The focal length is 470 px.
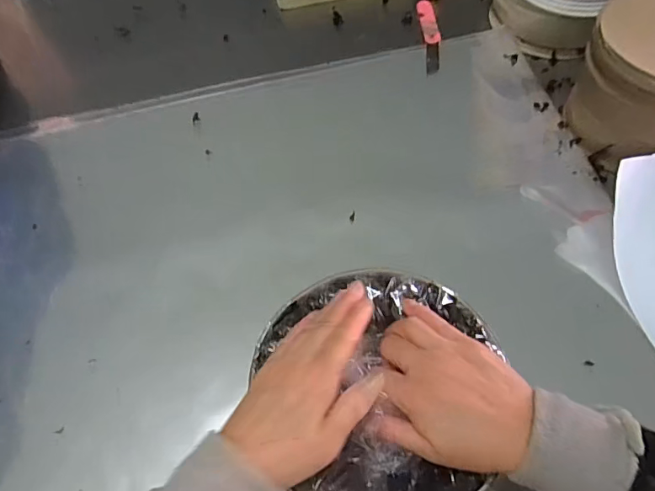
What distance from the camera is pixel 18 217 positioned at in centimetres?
62.3

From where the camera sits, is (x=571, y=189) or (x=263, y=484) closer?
(x=263, y=484)

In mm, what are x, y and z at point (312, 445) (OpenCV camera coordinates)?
(-8, 110, 248)

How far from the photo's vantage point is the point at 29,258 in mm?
633

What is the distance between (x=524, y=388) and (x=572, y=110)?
1.226 ft

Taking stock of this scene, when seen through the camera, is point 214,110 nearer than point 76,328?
No

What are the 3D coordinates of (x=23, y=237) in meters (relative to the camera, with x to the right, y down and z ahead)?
(-0.408, -0.008, 0.630)

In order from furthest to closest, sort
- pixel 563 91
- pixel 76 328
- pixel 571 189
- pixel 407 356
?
pixel 563 91, pixel 571 189, pixel 76 328, pixel 407 356

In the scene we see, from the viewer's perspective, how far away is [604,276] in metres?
0.45

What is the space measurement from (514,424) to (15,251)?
623mm

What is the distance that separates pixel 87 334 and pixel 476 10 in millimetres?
641

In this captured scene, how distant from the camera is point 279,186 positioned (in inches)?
20.74

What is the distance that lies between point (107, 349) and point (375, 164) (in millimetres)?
336

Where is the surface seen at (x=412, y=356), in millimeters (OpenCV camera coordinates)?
(56, 76, 312)

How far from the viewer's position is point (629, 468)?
24.2cm

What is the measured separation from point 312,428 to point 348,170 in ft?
1.09

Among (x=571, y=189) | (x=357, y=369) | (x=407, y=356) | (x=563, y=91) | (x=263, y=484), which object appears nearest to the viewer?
(x=263, y=484)

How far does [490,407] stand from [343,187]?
1.008 ft

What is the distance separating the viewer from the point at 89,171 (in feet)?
1.70

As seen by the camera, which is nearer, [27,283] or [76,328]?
[76,328]

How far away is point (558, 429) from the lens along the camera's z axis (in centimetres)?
25.9

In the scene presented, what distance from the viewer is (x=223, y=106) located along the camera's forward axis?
55.0cm

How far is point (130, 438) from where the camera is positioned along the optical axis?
392mm
